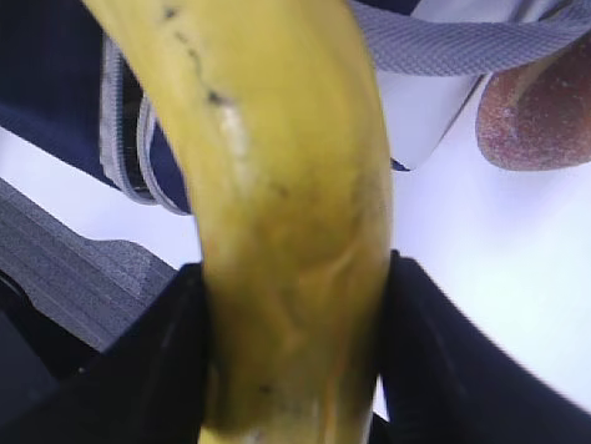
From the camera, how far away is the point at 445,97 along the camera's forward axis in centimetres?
30.3

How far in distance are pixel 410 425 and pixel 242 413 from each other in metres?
0.028

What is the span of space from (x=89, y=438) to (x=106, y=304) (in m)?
1.694

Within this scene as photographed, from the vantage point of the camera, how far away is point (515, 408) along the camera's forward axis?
0.238 feet

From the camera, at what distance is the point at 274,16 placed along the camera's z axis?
0.085 metres

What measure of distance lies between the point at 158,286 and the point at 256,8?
1528mm

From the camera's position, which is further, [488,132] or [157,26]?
[488,132]

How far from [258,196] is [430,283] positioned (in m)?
0.035

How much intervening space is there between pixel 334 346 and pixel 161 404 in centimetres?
3.1

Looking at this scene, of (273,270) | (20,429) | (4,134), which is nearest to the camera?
(20,429)

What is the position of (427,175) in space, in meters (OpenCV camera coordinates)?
(0.073, -0.026, 0.336)

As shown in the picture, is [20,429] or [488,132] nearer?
[20,429]

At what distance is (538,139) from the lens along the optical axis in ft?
0.814

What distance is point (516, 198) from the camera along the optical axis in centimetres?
31.3

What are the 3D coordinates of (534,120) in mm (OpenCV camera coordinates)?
(97, -41, 247)

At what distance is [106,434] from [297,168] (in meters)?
0.043

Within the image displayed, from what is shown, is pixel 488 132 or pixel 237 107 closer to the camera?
pixel 237 107

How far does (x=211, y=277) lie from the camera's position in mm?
103

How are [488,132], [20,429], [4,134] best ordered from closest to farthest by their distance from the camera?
[20,429]
[488,132]
[4,134]

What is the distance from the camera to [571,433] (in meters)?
0.067

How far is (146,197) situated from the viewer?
223 millimetres

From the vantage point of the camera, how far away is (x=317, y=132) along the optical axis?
9.0cm

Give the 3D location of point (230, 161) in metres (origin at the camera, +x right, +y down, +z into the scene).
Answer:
(-0.010, -0.009, 0.091)
